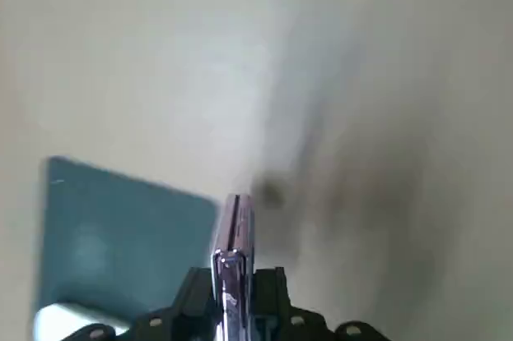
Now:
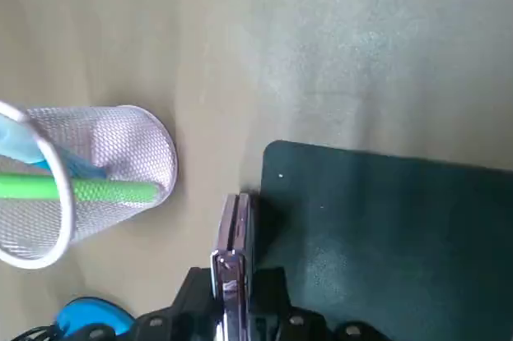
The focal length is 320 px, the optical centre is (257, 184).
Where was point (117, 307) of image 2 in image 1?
out of view
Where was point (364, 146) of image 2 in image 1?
[100, 168]
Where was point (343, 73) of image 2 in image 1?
[86, 117]
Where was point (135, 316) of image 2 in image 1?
out of view
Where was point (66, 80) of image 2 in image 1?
out of view
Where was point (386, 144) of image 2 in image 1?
[114, 168]
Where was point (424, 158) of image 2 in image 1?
[137, 181]
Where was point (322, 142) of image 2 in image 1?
[73, 162]
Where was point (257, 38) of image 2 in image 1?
[26, 80]
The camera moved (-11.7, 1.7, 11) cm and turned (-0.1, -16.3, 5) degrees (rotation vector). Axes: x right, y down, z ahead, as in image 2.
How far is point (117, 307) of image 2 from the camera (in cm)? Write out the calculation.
Match in image 1: out of view, so can't triangulate
Depth by eye ≈ 30.1 cm
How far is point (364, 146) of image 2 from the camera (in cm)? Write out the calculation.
Match in image 1: (100, 168)
Lens distortion: small
Corrected for the turn = (100, 168) rotated by (0.1, 16.3, -5) degrees = (201, 178)
Disparity in x = 201 − 364 = -163 px
Pixels from centre = 201 − 257 = -56 px
Depth = (focal length × move right − pixels from centre × move ahead) / disparity = (320 × (-11.7) − (-56) × 11) / (-163) = (-3744 − (-616)) / (-163) = -3128 / (-163) = 19.2 cm
